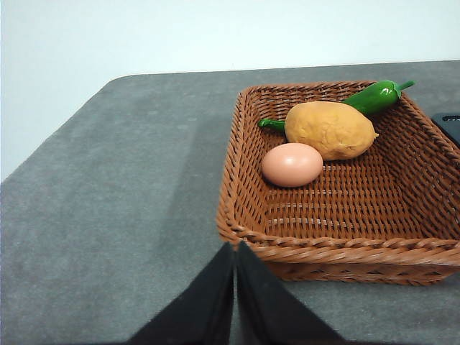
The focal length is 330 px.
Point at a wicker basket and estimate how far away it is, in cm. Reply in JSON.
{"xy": [346, 247], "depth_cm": 19.3}
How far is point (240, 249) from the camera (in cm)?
11.5
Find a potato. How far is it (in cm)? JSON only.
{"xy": [330, 129], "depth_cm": 32.5}
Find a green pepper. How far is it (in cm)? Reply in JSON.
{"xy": [373, 97], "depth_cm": 36.7}
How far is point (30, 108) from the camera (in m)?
0.74
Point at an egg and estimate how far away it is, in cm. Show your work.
Position in the image: (292, 164)
Edges: (261, 165), (323, 165)
Apparent size = 323 − 261 = 62 px
True size ≈ 5.8 cm
Distance = focal length × true size / apparent size = 330 × 5.8 / 62 = 30.9 cm
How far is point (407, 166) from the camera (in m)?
0.32
